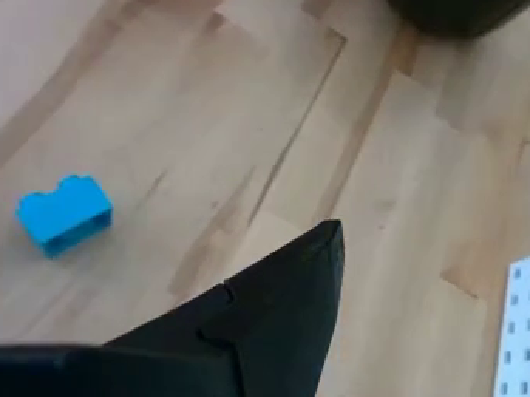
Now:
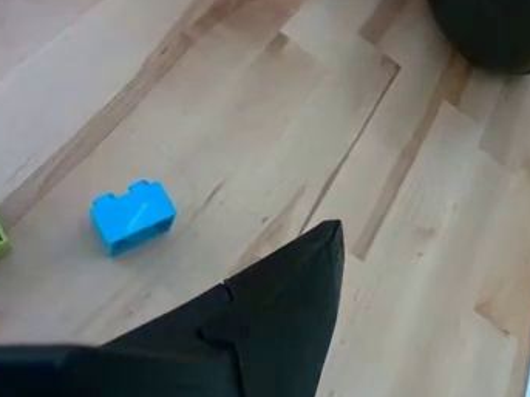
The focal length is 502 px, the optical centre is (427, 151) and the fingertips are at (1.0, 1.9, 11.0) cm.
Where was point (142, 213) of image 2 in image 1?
[75, 209]
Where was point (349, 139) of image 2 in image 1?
[298, 117]
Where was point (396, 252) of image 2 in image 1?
[355, 227]
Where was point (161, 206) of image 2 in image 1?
[95, 200]
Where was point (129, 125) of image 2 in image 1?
[56, 120]
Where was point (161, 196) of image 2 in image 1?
[94, 190]
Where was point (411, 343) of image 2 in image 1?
[378, 316]
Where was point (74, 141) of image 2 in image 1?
out of view
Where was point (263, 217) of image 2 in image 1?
[212, 202]
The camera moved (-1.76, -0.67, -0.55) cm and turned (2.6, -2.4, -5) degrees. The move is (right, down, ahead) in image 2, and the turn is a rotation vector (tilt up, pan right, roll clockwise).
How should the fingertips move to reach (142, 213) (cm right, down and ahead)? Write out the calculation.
Match in image 1: (75, 209)
Lens distortion: small
Without the rotation = (75, 209) rotated by (-2.6, 2.4, 5) degrees = (99, 201)
Shift in x = 99 - 142 = -43 px
Pixels from centre = 99 - 427 = -328 px
Depth = (focal length * move right - pixels from centre * move ahead) / shift = (502 * (-1.76) - (-328) * (-0.55)) / (-43) = (-883.52 - 180.4) / (-43) = -1063.92 / (-43) = 24.7 cm
Right of the camera ≈ -14.2 cm
Down from the camera ≈ 3.1 cm
Offset = (right, down, depth) - fingertips = (-14.2, 3.1, 24.7) - (1.0, 1.9, 11.0) = (-15.2, 1.2, 13.7) cm
Between the fingers? no
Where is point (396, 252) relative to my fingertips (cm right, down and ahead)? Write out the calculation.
Match in image 1: (355, 227)
Lens distortion: small
Without the rotation = (355, 227) rotated by (-2.6, 2.4, 5) degrees = (369, 244)
Shift in x = 369 - 396 = -27 px
Pixels from centre = 369 - 427 = -58 px
Depth = (focal length * move right - pixels from centre * move ahead) / shift = (502 * (-1.76) - (-58) * (-0.55)) / (-27) = (-883.52 - 31.9) / (-27) = -915.42 / (-27) = 33.9 cm
Right of the camera = (x - centre x) * depth / focal length = (396 - 427) * 33.9 / 502 = -2.1 cm
Down from the camera = (y - centre y) * depth / focal length = (252 - 151) * 33.9 / 502 = 6.8 cm
Offset = (right, down, depth) - fingertips = (-2.1, 6.8, 33.9) - (1.0, 1.9, 11.0) = (-3.1, 4.9, 22.9) cm
Between the fingers? no
